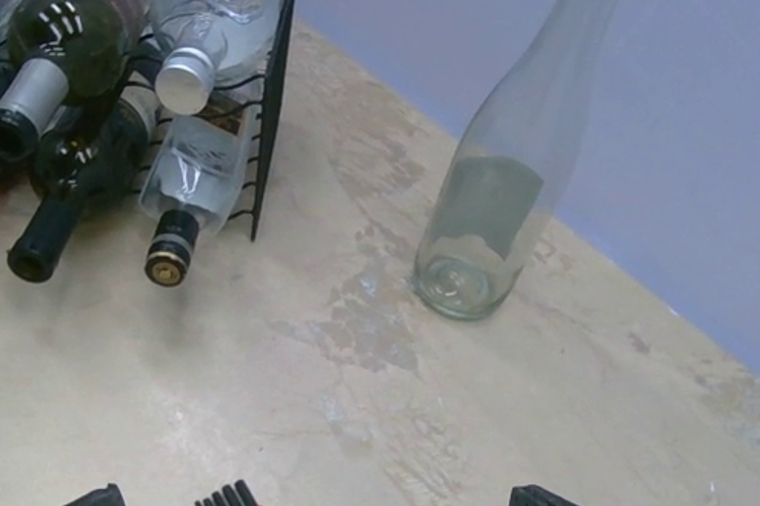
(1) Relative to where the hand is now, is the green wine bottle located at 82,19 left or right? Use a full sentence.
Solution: Relative to the end effector, the green wine bottle located at 82,19 falls on the left.
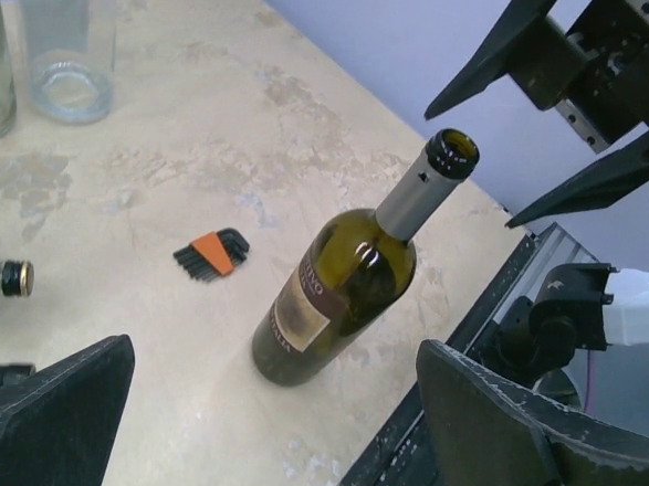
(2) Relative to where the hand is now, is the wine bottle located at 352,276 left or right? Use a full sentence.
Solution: Relative to the end effector, the wine bottle located at 352,276 falls on the right.
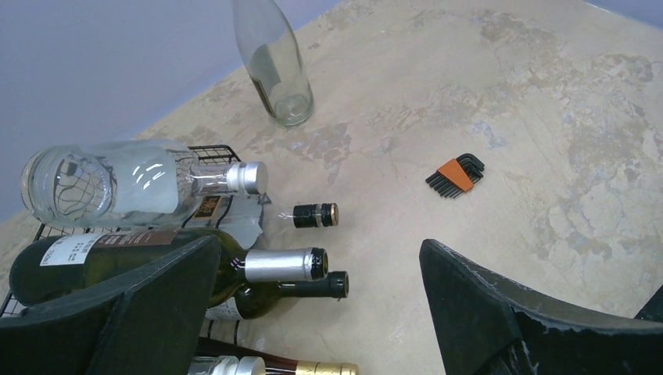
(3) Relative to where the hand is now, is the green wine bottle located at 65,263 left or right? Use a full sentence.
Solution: Relative to the end effector, the green wine bottle located at 65,263 falls on the left.
